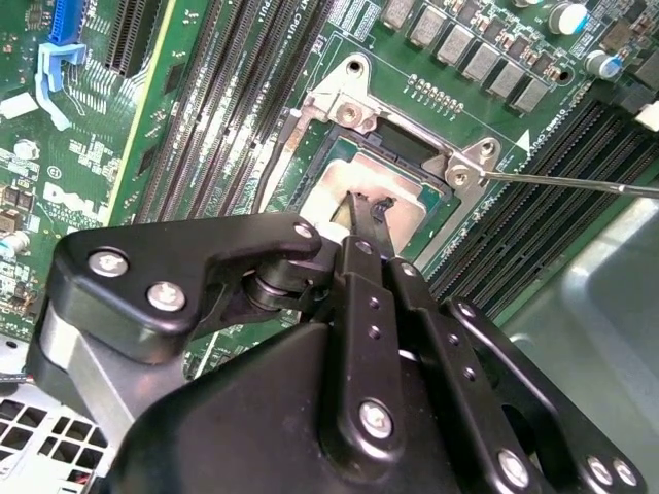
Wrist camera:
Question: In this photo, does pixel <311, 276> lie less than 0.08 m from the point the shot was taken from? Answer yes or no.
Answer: no

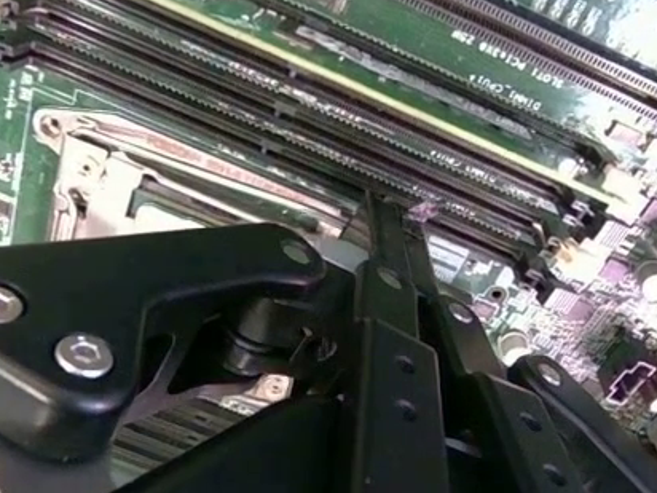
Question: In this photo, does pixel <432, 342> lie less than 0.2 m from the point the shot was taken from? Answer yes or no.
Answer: yes

